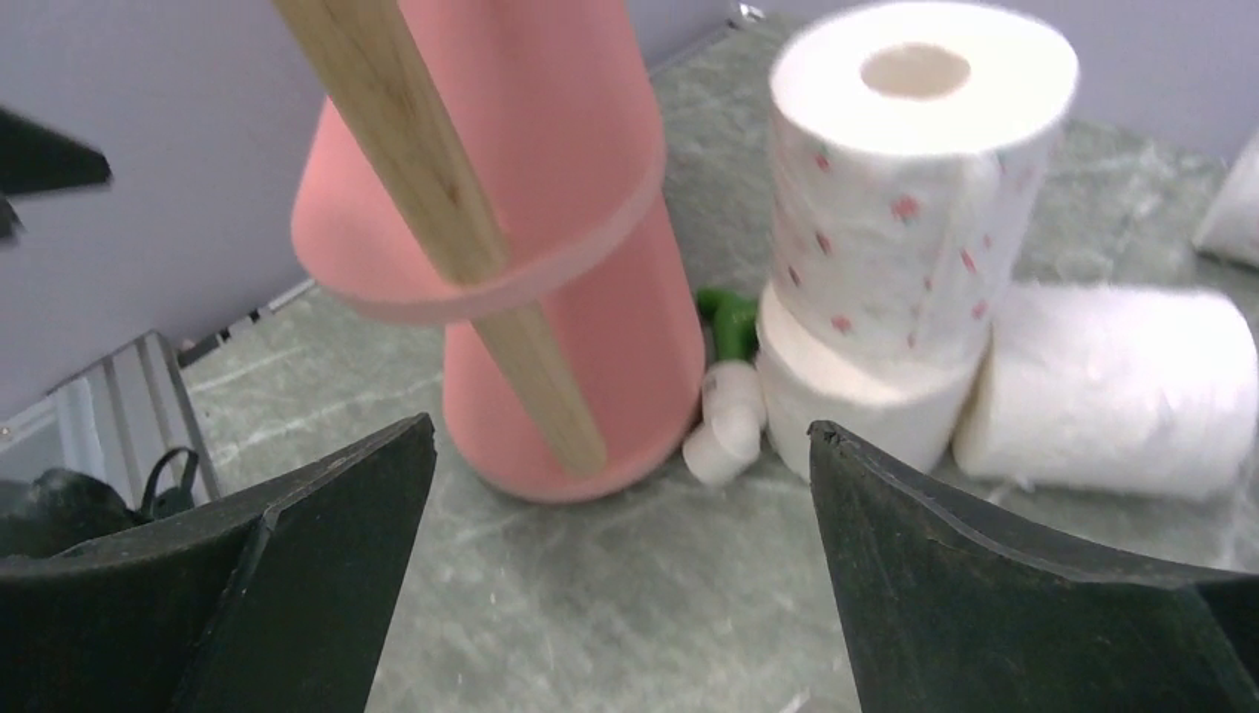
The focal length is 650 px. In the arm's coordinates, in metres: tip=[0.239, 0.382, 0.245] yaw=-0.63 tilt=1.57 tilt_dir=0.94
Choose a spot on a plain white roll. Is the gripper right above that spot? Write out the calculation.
Plain white roll: at (1112, 407)
Spot straight below the gripper: (723, 680)
Gap right in the picture ≈ 0.193 m
Gap up in the picture ≈ 0.088 m
Picture right, in the arm's axes = (cos(yaw), sin(yaw)) = (cos(-0.63), sin(-0.63)) = (0.808, -0.589)
Picture up, in the arm's axes = (-sin(yaw), cos(yaw)) = (0.589, 0.808)
Move = gap right * picture right + gap up * picture up = 0.193 * (0.808, -0.589) + 0.088 * (0.589, 0.808) = (0.208, -0.043) m
Target = tip + move = (0.239, 0.382) + (0.208, -0.043) = (0.447, 0.339) m
Length of the move = sqrt(0.208^2 + (-0.043)^2) = 0.212 m
Lined up (within 0.02 m)? 0.212 >= 0.02, so no
